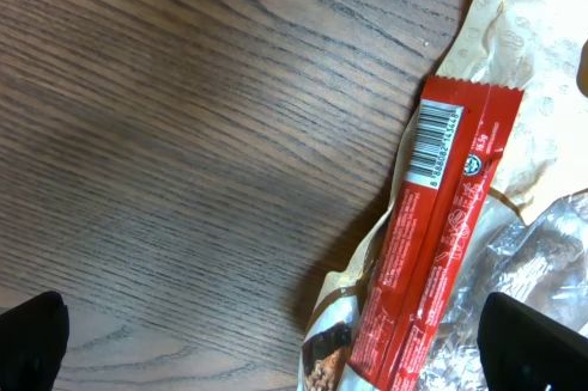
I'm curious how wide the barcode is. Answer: The real width of the barcode is roughly 1.3 cm.
